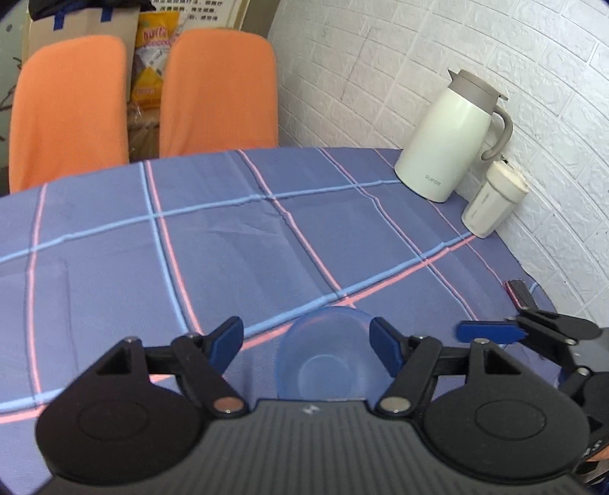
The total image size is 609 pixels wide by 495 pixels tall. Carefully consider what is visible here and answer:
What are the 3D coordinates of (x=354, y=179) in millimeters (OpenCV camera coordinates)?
(64, -120, 453)

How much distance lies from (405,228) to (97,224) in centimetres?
40.0

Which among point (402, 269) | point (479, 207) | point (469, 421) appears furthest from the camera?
point (479, 207)

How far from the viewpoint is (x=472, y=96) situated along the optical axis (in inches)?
14.57

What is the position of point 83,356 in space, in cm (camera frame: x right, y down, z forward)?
(-17.8, 7.9, 15.1)

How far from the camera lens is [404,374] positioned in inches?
2.86

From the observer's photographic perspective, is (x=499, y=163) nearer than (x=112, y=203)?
No

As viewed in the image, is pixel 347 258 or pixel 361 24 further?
pixel 361 24

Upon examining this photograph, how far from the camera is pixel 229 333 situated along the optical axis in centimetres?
11.5

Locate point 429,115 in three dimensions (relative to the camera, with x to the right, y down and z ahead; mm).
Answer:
(206, -246, 436)

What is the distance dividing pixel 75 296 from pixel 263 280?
0.591ft

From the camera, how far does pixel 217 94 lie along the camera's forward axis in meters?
0.68

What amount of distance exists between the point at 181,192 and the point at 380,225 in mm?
265

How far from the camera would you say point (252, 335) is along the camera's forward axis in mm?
221

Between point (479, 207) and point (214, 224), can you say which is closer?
point (214, 224)

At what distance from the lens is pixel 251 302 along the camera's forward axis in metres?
0.24

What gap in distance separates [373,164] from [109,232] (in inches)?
18.14

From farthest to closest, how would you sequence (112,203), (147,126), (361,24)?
1. (147,126)
2. (361,24)
3. (112,203)

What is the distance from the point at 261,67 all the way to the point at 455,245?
28.87 inches

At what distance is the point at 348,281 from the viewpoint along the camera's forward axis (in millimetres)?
297

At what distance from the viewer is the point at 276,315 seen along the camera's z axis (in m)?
0.24

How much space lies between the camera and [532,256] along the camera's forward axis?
452mm

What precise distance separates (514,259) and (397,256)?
0.32 metres
